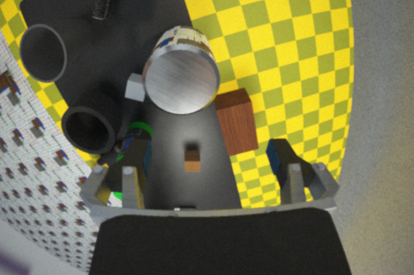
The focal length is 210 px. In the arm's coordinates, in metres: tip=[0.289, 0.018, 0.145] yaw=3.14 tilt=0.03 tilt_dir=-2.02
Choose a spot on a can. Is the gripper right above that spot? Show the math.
Can: at (181, 72)
Spot straight below the gripper: (201, 78)
Gap right in the image ≈ -0.018 m
Gap up in the image ≈ 0.006 m
Image right, in the arm's axes = (cos(yaw), sin(yaw)) = (cos(3.14), sin(3.14)) = (-1.000, 0.002)
Image up, in the arm's axes = (-sin(yaw), cos(yaw)) = (-0.002, -1.000)
Move = gap right · image right + gap up · image up = -0.018 · (-1.000, 0.002) + 0.006 · (-0.002, -1.000) = (0.018, -0.006) m
New position = tip + move = (0.289, 0.018) + (0.018, -0.006) = (0.307, 0.012) m
Distance to move = √(0.018² + (-0.006)²) = 0.019 m
Lined up (within 0.02 m)? 0.019 < 0.02, so yes
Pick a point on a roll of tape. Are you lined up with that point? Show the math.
Roll of tape: at (85, 134)
Spot straight below the gripper: (201, 78)
Gap right in the image ≈ -0.195 m
Gap up in the image ≈ -0.139 m
Image right, in the arm's axes = (cos(yaw), sin(yaw)) = (cos(3.14), sin(3.14)) = (-1.000, 0.002)
Image up, in the arm's axes = (-sin(yaw), cos(yaw)) = (-0.002, -1.000)
Move = gap right · image right + gap up · image up = -0.195 · (-1.000, 0.002) + (-0.139) · (-0.002, -1.000) = (0.195, 0.139) m
New position = tip + move = (0.289, 0.018) + (0.195, 0.139) = (0.484, 0.157) m
Distance to move = √(0.195² + 0.139²) = 0.239 m
Lined up (within 0.02 m)? 0.239 ≥ 0.02, so no
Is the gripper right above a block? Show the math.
Block: at (134, 88)
Spot straight below the gripper: (201, 78)
Gap right in the image ≈ -0.087 m
Gap up in the image ≈ -0.048 m
Image right, in the arm's axes = (cos(yaw), sin(yaw)) = (cos(3.14), sin(3.14)) = (-1.000, 0.002)
Image up, in the arm's axes = (-sin(yaw), cos(yaw)) = (-0.002, -1.000)
Move = gap right · image right + gap up · image up = -0.087 · (-1.000, 0.002) + (-0.048) · (-0.002, -1.000) = (0.087, 0.048) m
New position = tip + move = (0.289, 0.018) + (0.087, 0.048) = (0.376, 0.066) m
Distance to move = √(0.087² + 0.048²) = 0.099 m
Lined up (within 0.02 m)? 0.099 ≥ 0.02, so no
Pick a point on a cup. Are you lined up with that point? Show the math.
Cup: at (49, 50)
Spot straight below the gripper: (201, 78)
Gap right in the image ≈ -0.197 m
Gap up in the image ≈ 0.024 m
Image right, in the arm's axes = (cos(yaw), sin(yaw)) = (cos(3.14), sin(3.14)) = (-1.000, 0.002)
Image up, in the arm's axes = (-sin(yaw), cos(yaw)) = (-0.002, -1.000)
Move = gap right · image right + gap up · image up = -0.197 · (-1.000, 0.002) + 0.024 · (-0.002, -1.000) = (0.197, -0.024) m
New position = tip + move = (0.289, 0.018) + (0.197, -0.024) = (0.486, -0.006) m
Distance to move = √(0.197² + (-0.024)²) = 0.198 m
Lined up (within 0.02 m)? 0.198 ≥ 0.02, so no
